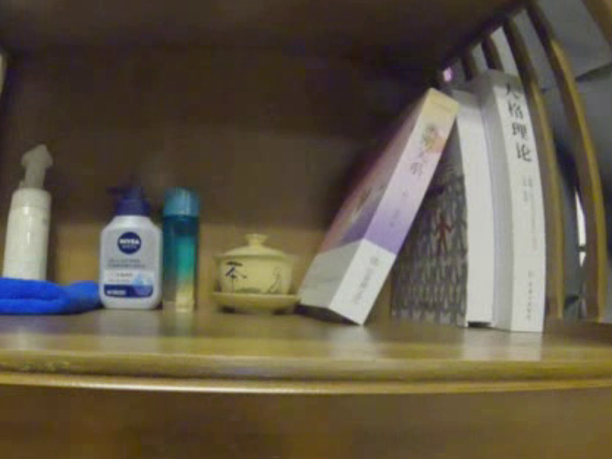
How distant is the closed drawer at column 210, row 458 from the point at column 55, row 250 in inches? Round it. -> 16in.
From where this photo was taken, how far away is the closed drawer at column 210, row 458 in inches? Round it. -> 5in.
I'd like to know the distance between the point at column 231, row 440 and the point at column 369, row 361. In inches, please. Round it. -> 2in.
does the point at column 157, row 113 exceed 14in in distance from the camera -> Yep.
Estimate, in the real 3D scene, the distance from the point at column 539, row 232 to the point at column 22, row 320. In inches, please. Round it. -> 16in.
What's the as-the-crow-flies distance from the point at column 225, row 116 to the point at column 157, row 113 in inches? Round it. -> 3in.
